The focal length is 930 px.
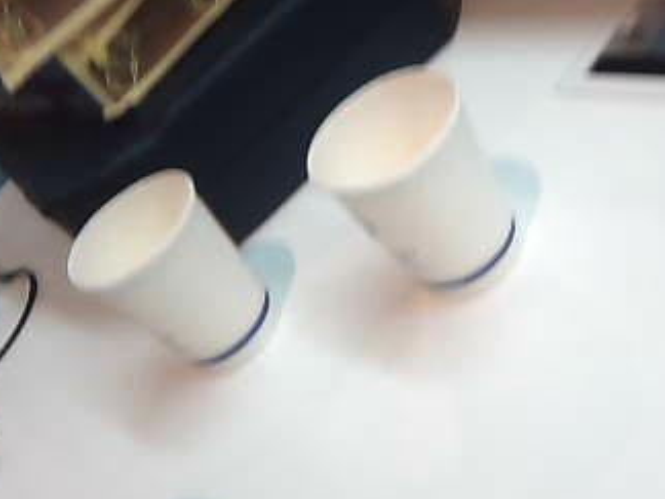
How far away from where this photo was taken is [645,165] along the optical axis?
414mm

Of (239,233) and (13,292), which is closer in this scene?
(239,233)

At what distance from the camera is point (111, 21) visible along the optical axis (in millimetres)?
532

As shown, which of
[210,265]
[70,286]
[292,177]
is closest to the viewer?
[210,265]

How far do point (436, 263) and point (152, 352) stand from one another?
0.20 m

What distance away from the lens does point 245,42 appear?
0.52m

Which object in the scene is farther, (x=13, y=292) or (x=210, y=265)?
(x=13, y=292)

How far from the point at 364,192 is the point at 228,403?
150 millimetres

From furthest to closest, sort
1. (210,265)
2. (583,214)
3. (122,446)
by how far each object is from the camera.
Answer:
(122,446)
(210,265)
(583,214)

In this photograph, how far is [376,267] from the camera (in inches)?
18.54

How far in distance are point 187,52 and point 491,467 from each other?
0.32 meters

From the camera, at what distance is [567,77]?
49.5 centimetres

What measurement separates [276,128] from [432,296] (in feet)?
0.54

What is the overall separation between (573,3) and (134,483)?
1.184 ft

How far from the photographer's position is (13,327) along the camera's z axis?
64.2 centimetres

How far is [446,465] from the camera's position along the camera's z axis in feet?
1.18

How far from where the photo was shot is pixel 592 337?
1.192 feet

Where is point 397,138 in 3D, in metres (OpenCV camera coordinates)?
(0.029, -0.050, 0.417)

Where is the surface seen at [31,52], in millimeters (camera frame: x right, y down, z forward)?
(-158, -104, 511)

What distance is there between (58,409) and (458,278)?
0.861 ft

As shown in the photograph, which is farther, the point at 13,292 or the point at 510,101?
the point at 13,292

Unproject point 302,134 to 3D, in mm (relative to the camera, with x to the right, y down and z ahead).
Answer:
(-17, -68, 552)

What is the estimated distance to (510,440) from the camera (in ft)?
1.16
